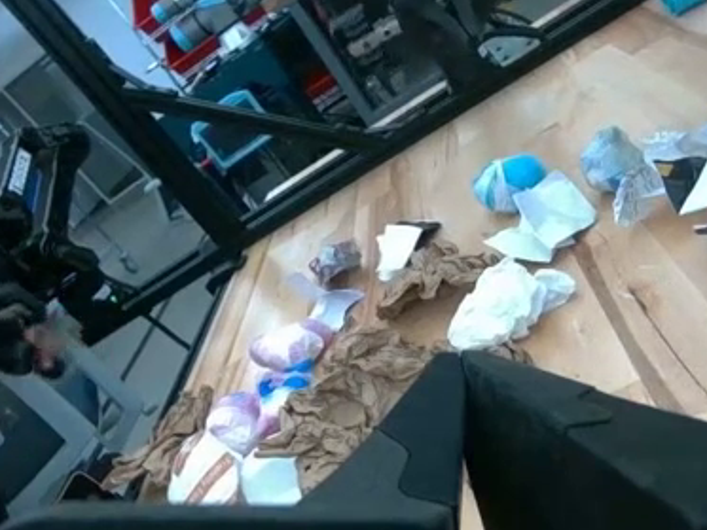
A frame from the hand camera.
- Checking: how far is the point at [573, 190] from my camera right now? Measure in mm. Use a full sentence.
- The range from the camera to the point at [573, 190] is 385 mm.
- So how far away from us is the point at [573, 86] in this picture? Measure in mm. Use a full sentence.
- Seen from the camera, the point at [573, 86] lies at a depth of 585 mm.
- distance camera the point at [590, 262]
Measure in mm. Use a full sentence.
- In camera coordinates, the point at [590, 262] has a depth of 356 mm.
- Need depth of the point at [281, 434] from the camera. Measure in mm. Use a full sentence.
- The point at [281, 434] lies at roughly 328 mm from the camera.
